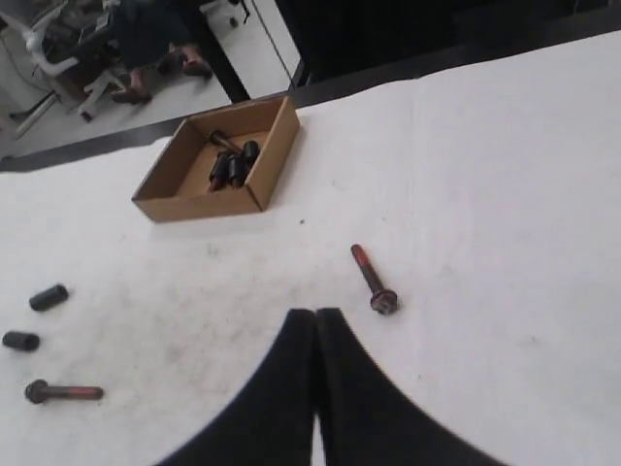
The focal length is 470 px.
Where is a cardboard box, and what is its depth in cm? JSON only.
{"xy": [181, 203], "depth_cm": 48.7}
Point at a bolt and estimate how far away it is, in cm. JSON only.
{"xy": [37, 392], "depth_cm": 39.1}
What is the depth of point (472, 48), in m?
0.535
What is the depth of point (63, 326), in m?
0.446
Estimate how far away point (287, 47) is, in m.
2.615
